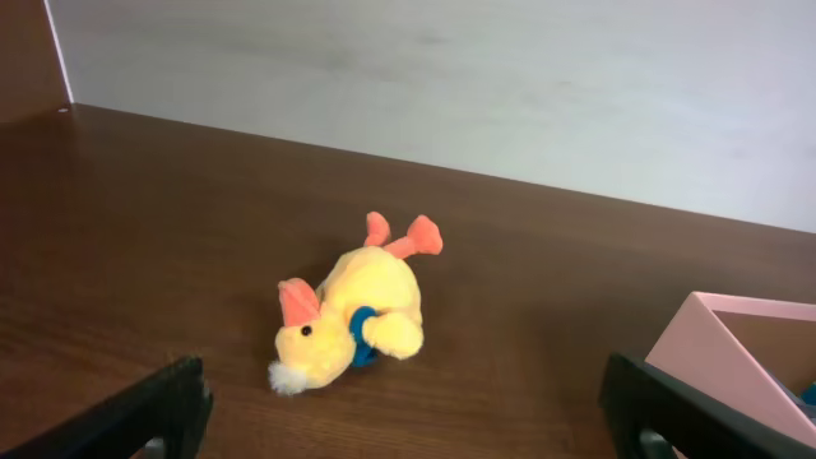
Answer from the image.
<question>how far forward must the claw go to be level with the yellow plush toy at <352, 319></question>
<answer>14.3 centimetres.</answer>
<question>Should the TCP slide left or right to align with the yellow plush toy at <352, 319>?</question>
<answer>Left.</answer>
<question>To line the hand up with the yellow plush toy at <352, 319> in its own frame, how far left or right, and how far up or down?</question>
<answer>3.6 centimetres to the left / 9.6 centimetres down.</answer>
